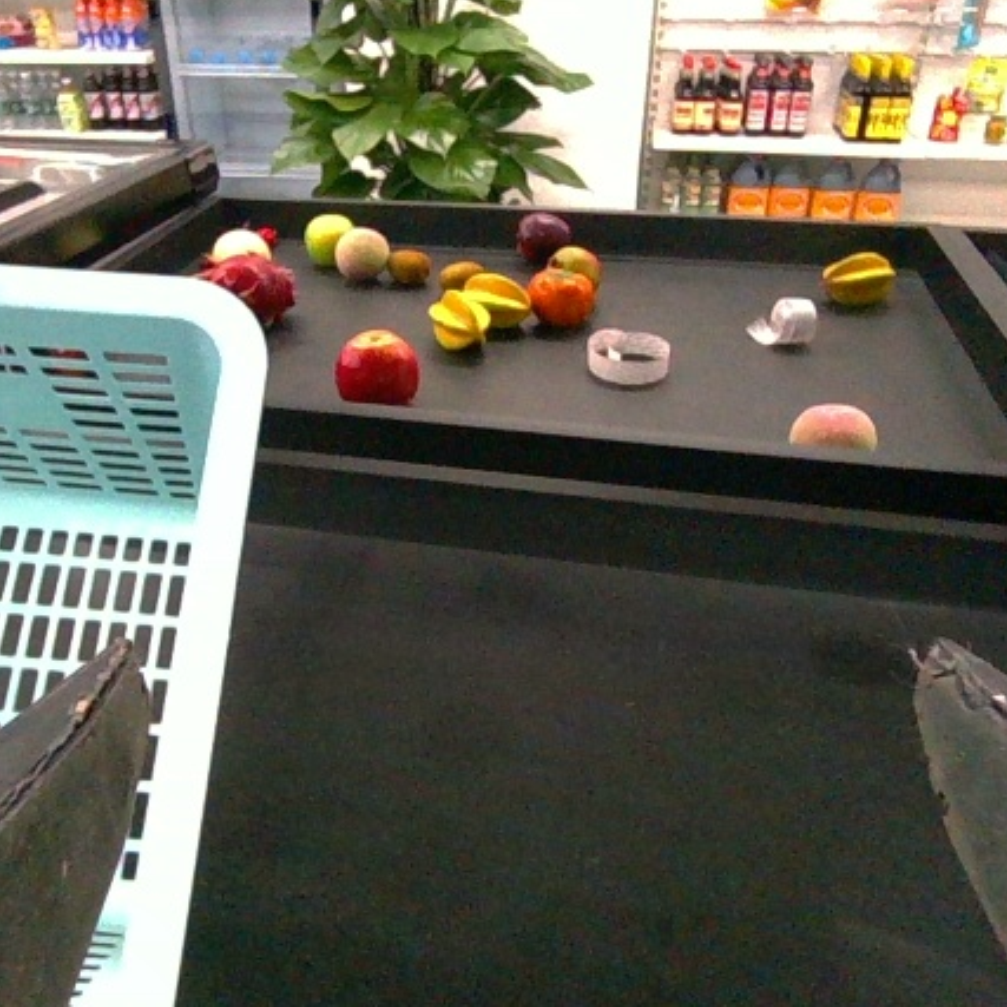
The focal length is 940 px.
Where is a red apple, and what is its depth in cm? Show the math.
Pixel: (378, 364)
Opposite edges: (336, 366), (418, 366)
Span in pixels = 418 - 336 = 82 px
Real span ≈ 9.2 cm
Distance = focal length · real span / span in pixels = 940 · 9.2 / 82 = 105.5 cm
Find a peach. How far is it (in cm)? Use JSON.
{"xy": [840, 428], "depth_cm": 90.5}
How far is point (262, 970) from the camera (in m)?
0.514
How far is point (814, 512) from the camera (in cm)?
75.5
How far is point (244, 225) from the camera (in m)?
1.579
